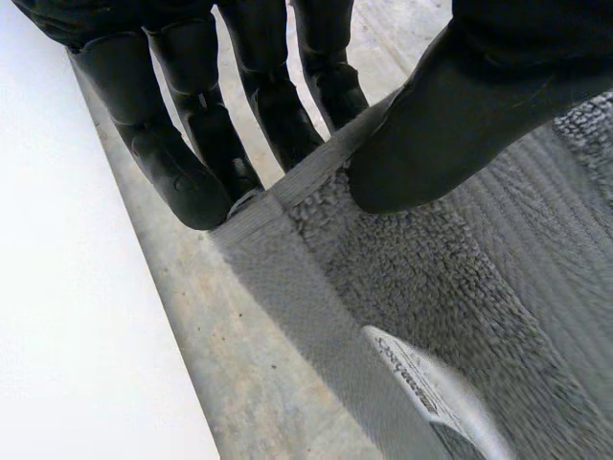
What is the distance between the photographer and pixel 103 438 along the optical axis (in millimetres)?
368

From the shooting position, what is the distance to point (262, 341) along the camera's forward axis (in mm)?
575

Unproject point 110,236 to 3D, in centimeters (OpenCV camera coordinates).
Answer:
(-30.5, 0.5, 57.9)

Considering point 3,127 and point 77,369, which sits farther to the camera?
point 3,127

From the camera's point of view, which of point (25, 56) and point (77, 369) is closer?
point (77, 369)

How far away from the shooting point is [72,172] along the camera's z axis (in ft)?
1.859

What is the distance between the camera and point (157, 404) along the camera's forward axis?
468mm

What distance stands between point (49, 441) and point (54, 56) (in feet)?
2.306

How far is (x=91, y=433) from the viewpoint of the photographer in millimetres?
358

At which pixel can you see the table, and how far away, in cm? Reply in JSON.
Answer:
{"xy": [57, 288], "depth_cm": 41.5}

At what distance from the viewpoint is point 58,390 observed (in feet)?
1.148

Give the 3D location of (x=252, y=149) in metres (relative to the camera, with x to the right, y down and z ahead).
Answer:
(-0.099, -0.151, 0.680)

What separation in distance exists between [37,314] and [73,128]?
1.295ft

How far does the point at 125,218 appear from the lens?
0.657 m

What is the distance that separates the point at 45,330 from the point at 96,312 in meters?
0.082

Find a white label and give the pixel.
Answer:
(422, 379)

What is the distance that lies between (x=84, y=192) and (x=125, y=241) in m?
0.098

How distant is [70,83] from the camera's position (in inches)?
28.27

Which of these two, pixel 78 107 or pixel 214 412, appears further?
pixel 78 107

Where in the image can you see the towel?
(432, 288)
